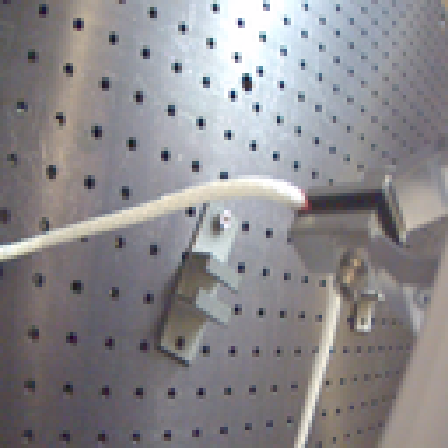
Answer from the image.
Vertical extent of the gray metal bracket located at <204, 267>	28 mm.
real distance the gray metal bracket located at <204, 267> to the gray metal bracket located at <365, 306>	226 mm.
